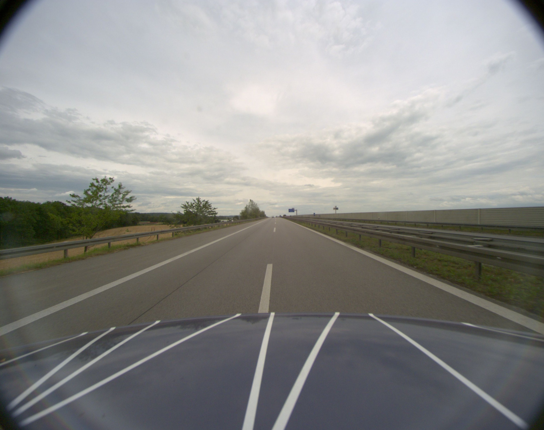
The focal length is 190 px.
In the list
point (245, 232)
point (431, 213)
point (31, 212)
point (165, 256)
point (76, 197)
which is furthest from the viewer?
point (31, 212)

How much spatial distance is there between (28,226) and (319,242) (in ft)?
334

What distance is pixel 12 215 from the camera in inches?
2382

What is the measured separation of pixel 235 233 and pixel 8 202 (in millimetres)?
90677

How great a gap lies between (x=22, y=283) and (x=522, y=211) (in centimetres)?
2974

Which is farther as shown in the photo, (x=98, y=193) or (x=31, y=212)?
(x=31, y=212)

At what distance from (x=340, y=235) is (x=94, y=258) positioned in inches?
545

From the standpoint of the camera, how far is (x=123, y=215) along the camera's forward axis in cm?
1432

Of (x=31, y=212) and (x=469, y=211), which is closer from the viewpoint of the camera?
(x=469, y=211)

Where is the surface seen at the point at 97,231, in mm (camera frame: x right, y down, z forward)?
(-11959, 984, 13049)

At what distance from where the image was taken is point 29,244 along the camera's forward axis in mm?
66764

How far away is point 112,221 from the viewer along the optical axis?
1382 centimetres

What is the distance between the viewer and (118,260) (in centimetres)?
821

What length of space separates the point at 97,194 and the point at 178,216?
52.0ft

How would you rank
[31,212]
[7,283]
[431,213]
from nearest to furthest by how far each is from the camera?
[7,283], [431,213], [31,212]

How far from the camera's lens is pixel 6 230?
62.2m

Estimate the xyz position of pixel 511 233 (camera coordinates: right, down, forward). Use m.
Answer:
(19.13, 1.30, 15.29)

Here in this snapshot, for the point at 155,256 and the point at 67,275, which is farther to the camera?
the point at 155,256

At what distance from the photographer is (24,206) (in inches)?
2533

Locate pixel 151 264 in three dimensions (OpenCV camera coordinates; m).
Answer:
(-4.54, 1.77, 7.16)

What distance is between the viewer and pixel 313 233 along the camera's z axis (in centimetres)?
1577

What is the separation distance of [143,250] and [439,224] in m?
30.6

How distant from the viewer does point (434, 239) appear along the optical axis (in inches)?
263
